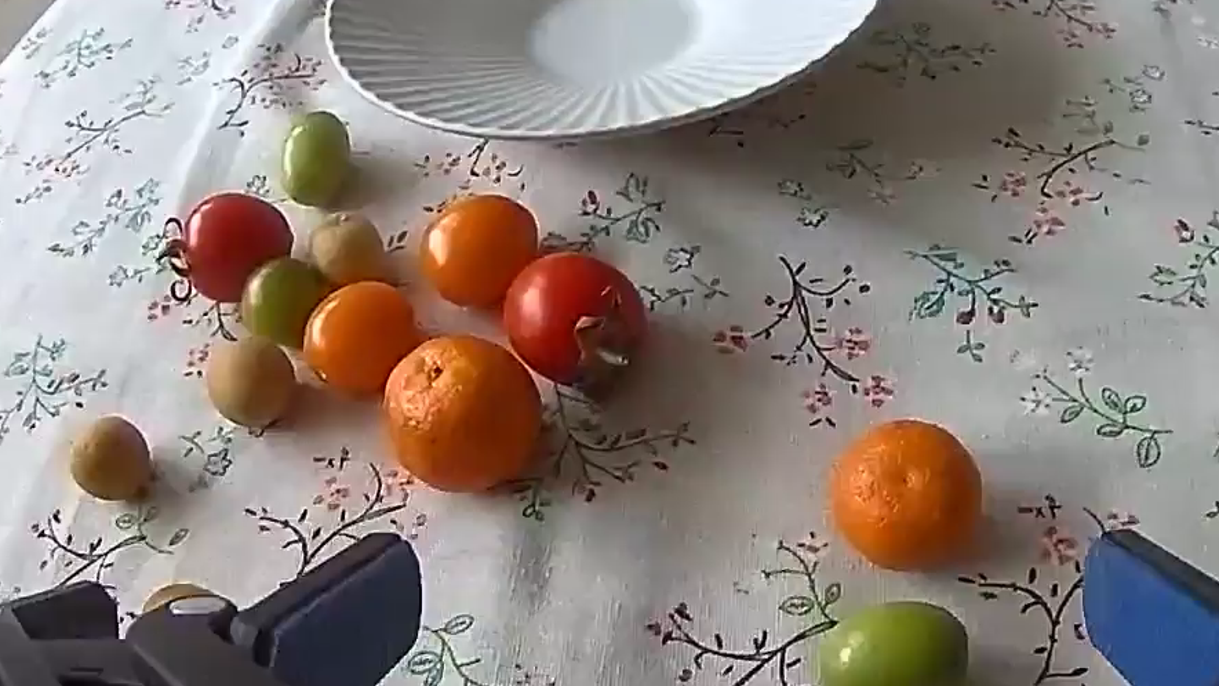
**Looking at this photo directly, which side of the picture is the oval matte green fruit at (894, 656) on, left or right?**
right

**Explaining to a person looking back at the camera: is the glossy green tomato at (319, 158) on their left or right relative to the larger red tomato at (571, 314)?**
right

**Which direction should the glossy green tomato at (319, 158) be pushed, toward the camera or away from the camera, so it ends up the same distance from the lens as the oval matte green fruit at (894, 656)?**
toward the camera

**If a horizontal line swept down the image from its top edge, which would it touch first, the glossy green tomato at (319, 158) or the oval matte green fruit at (894, 656)?**
the glossy green tomato

**Looking from the camera, should the label 'the glossy green tomato at (319, 158) is on the left of the oval matte green fruit at (894, 656)' be rejected?**
no

**Cropping away the lower part of the picture bit by bit, which of the glossy green tomato at (319, 158) or the oval matte green fruit at (894, 656) is the last to remain?**
the glossy green tomato

